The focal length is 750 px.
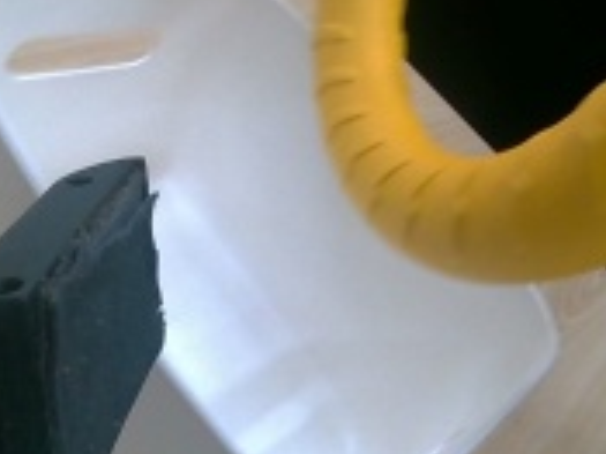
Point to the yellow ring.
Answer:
(479,192)

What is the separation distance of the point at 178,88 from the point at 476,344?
0.702ft

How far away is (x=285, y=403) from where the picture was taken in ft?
1.367

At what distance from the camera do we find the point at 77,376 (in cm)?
8.0

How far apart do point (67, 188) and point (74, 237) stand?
0.013 m

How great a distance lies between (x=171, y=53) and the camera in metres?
0.406

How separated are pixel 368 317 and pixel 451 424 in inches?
2.84

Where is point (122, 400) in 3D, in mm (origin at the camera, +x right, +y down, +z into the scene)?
(-22, 21, 94)

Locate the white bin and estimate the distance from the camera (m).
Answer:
(219, 237), 0.457 m

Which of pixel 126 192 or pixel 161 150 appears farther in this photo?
pixel 161 150

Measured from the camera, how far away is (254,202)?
0.442m

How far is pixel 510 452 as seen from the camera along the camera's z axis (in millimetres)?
480

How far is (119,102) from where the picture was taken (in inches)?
16.10

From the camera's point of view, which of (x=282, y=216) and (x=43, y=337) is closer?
(x=43, y=337)

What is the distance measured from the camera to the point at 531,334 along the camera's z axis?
33.2 centimetres

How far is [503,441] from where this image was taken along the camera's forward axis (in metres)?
0.483

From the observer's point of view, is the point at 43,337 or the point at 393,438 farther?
the point at 393,438

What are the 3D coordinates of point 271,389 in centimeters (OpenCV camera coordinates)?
(-1.7, 9.0, 41.8)

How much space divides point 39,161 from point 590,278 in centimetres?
47.9
